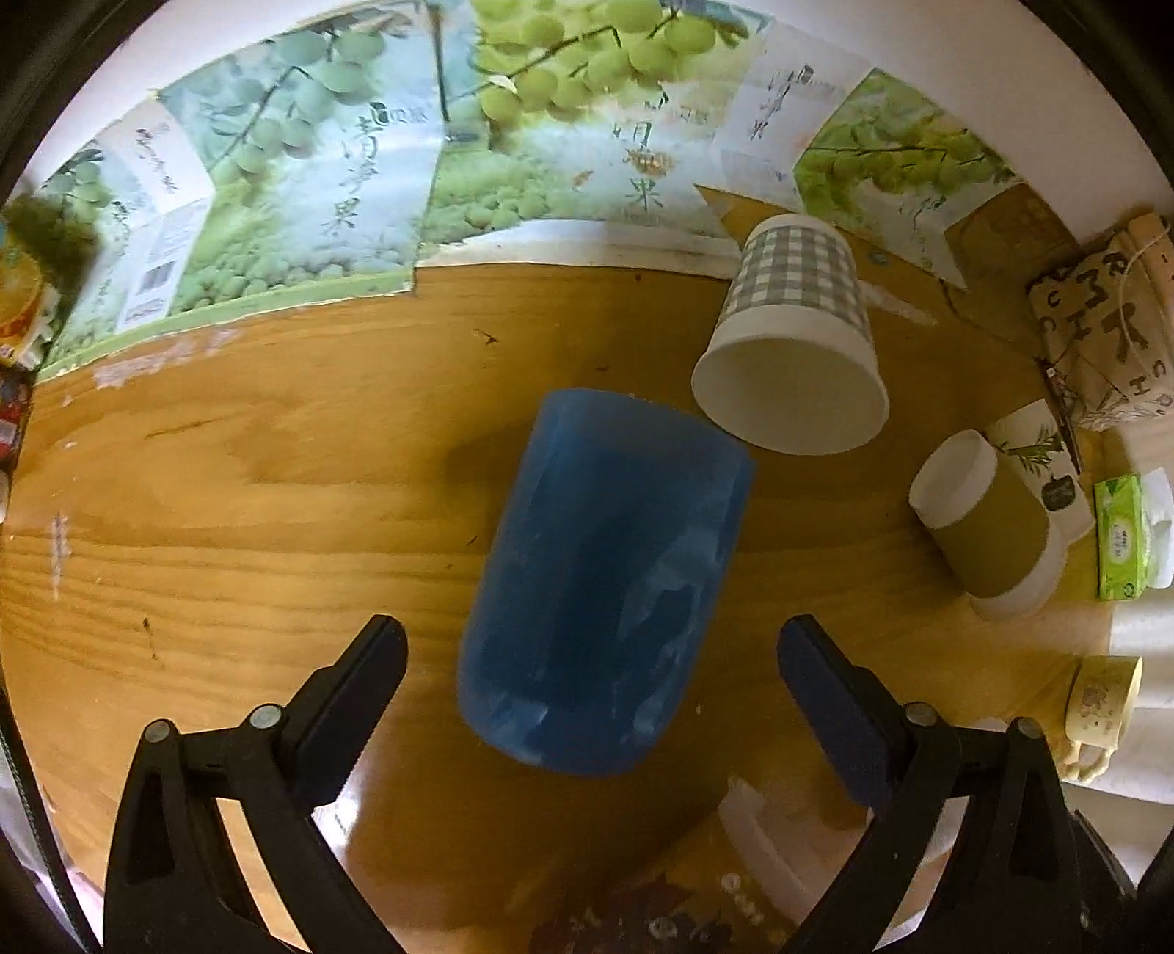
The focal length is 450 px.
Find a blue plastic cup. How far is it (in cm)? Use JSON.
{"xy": [617, 531], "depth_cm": 10.9}
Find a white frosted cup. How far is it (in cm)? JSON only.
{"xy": [789, 376], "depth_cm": 13.4}
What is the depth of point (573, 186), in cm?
18.7
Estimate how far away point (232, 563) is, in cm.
14.2
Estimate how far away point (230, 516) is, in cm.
14.5
